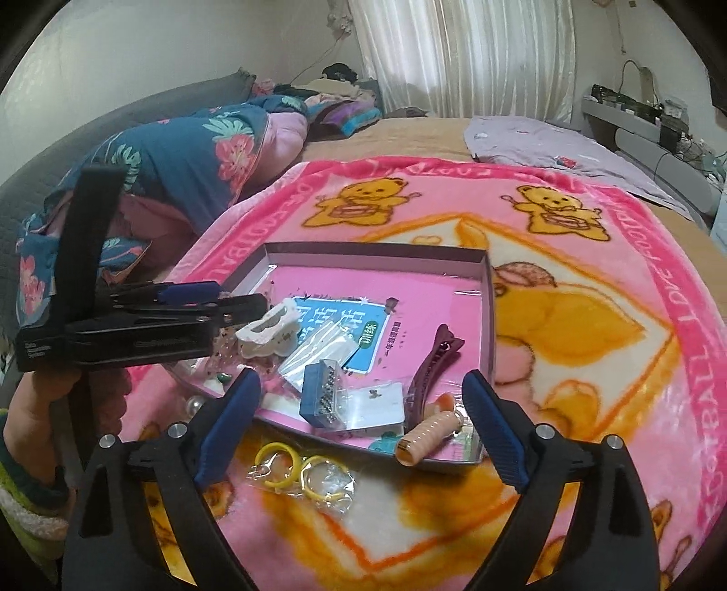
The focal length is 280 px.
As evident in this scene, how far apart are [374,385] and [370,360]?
25 mm

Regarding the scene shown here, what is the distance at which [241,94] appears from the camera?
4.665 ft

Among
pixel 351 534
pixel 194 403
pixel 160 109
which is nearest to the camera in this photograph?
pixel 351 534

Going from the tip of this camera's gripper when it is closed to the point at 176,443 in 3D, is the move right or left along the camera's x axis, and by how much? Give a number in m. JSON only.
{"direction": "left", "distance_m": 0.060}

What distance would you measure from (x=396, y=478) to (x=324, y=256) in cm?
27.7

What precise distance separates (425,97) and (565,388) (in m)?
2.673

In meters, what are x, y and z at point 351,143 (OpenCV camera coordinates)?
(-0.033, -0.609, 0.977)

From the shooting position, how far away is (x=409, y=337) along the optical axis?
257 millimetres

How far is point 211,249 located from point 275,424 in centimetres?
42.4

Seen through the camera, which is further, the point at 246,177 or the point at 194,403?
the point at 246,177

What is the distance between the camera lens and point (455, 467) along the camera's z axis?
14.1 centimetres

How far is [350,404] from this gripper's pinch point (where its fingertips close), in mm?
90

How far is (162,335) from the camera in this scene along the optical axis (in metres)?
0.112

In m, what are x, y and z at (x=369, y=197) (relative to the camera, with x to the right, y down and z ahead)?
(0.018, -0.196, 0.516)

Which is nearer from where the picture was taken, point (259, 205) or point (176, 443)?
point (176, 443)

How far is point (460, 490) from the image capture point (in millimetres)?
151

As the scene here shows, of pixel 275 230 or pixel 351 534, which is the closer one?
pixel 351 534

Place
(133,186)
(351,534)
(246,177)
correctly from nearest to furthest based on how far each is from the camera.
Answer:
(351,534) < (133,186) < (246,177)

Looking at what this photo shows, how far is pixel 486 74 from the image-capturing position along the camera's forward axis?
1634 millimetres

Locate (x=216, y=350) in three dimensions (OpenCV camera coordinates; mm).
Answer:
(-145, 52, 250)

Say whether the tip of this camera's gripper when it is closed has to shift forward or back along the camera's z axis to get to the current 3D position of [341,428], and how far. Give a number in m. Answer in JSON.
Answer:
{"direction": "forward", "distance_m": 0.058}

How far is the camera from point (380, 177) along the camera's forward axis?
0.584m

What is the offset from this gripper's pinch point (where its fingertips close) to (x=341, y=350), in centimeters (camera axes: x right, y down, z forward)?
(-1.8, 1.0, 11.9)

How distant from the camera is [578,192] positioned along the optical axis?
0.439 m

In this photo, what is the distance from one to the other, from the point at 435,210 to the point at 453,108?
2.305 meters

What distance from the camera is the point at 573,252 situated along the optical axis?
12.10 inches

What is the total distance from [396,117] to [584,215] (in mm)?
2068
